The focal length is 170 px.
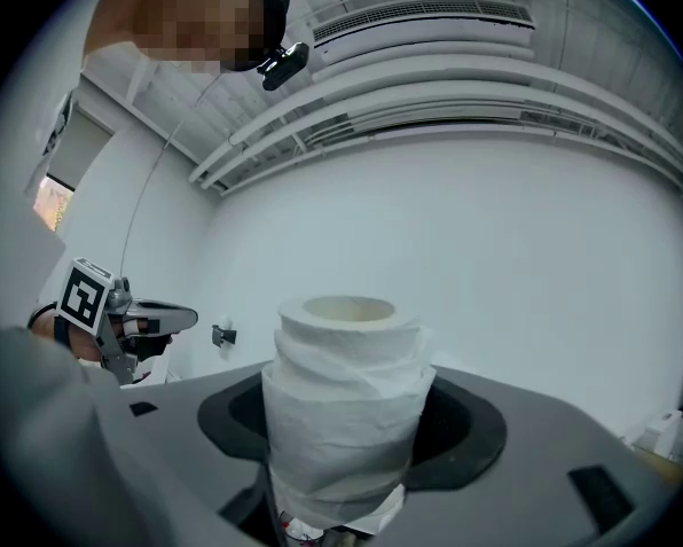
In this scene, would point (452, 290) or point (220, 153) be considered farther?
point (220, 153)

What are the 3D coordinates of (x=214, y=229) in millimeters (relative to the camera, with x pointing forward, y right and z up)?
(1702, -1442, 494)

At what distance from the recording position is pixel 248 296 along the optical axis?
110.8cm

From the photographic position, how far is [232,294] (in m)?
1.196

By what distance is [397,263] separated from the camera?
764 mm

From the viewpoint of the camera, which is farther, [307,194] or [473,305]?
[307,194]

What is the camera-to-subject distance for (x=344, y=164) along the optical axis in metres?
1.134

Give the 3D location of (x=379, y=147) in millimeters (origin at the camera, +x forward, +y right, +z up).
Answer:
(1054, 265, 899)

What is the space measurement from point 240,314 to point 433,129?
1.769 m

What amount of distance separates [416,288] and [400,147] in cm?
96.6

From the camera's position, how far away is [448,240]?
0.693m

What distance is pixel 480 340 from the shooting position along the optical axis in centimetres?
52.3

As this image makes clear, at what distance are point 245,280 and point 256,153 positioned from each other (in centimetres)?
105.7

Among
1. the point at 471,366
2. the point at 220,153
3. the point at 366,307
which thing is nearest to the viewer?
the point at 366,307

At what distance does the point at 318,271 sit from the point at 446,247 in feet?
2.123

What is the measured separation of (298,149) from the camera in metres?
1.250

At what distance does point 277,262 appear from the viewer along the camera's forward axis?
1.082 m

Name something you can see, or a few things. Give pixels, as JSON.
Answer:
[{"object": "new roll", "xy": [346, 382]}]
